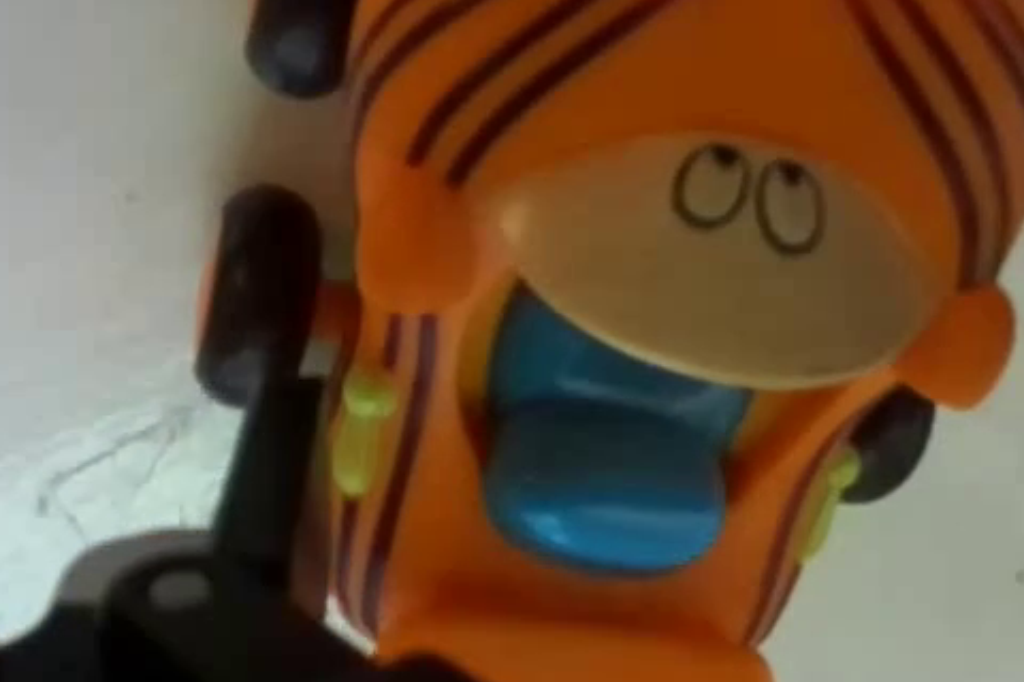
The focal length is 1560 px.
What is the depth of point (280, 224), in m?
0.196
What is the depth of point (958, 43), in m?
0.156
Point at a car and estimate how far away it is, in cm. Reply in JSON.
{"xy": [677, 235], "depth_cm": 15.0}
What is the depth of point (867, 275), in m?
0.153
